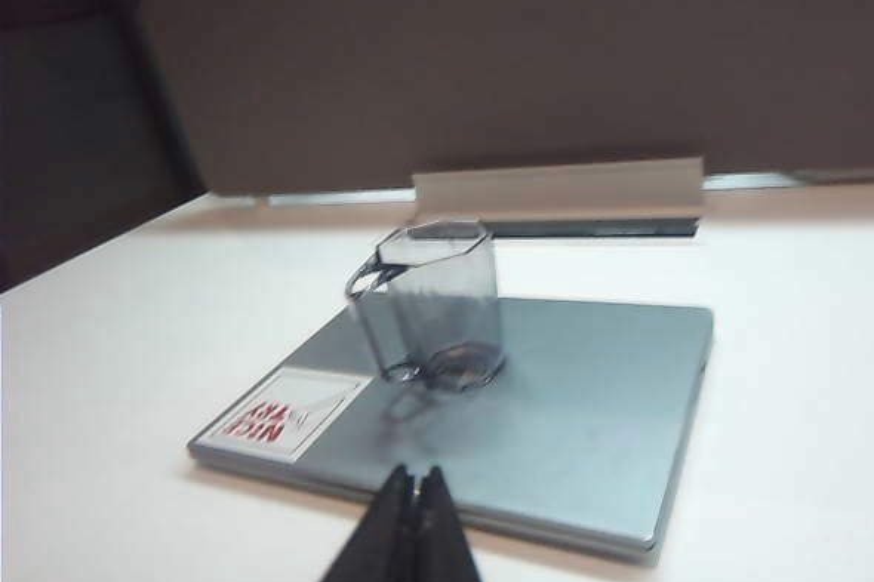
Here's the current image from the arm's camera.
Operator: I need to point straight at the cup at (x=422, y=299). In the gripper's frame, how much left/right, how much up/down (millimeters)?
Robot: left: 36, down: 184
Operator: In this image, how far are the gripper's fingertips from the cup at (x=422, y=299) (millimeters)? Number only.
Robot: 342
